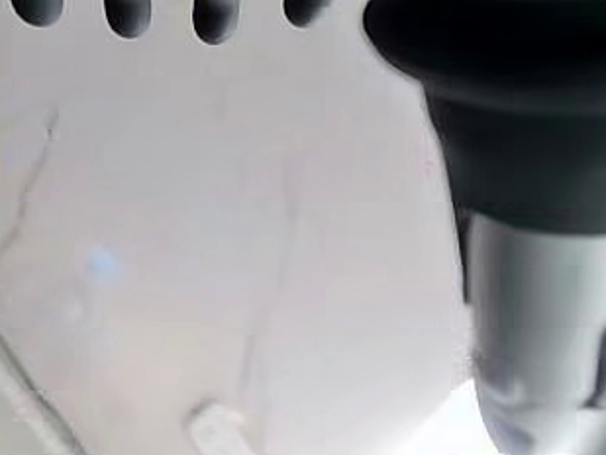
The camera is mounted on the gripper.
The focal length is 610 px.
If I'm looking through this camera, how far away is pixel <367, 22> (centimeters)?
Close to 6.7 centimeters.
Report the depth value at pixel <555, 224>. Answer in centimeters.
Approximately 6.6 centimeters.
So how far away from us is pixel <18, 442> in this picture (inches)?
It's roughly 13.9 inches from the lens.
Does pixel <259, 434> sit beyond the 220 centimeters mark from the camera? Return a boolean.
False
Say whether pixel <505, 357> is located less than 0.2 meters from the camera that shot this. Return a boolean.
True
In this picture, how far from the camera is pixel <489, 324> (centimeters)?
The depth is 8.4 centimeters.
